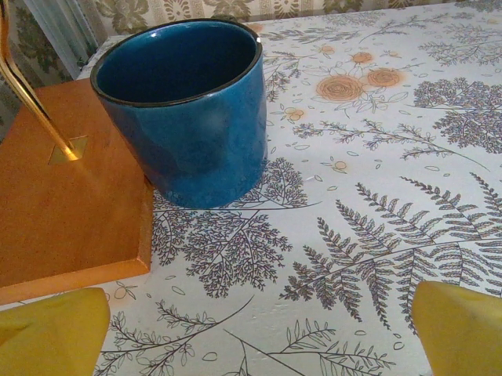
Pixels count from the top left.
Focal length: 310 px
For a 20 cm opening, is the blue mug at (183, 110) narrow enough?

yes

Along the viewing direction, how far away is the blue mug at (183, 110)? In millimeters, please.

around 136 mm

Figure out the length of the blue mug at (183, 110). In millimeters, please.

around 115 mm

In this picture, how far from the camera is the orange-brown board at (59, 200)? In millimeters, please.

around 201 mm

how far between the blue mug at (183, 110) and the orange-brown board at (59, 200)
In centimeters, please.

around 12.6 cm

